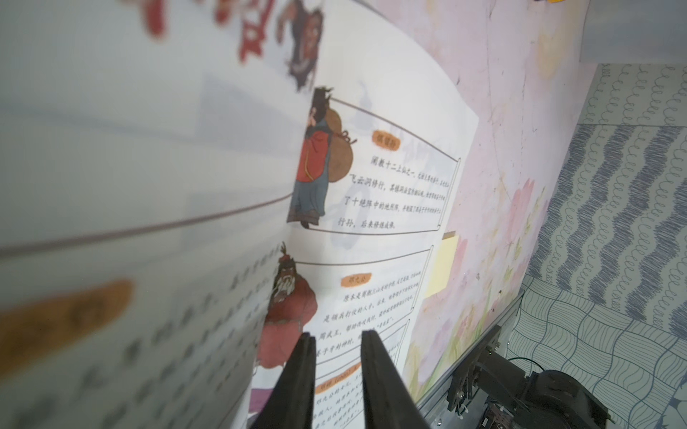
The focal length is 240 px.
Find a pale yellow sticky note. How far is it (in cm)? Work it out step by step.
Position in the image: (449, 243)
Edges: (435, 293), (453, 233)
Size in the image = √((453 - 435)² + (293 - 233)²) = 63 px
True size ≈ 5.4 cm
Depth = focal length · true size / size in the image = 240 · 5.4 / 63 = 20.6 cm
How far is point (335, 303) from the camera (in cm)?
13.1
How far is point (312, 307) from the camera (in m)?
0.123
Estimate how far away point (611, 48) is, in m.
0.319
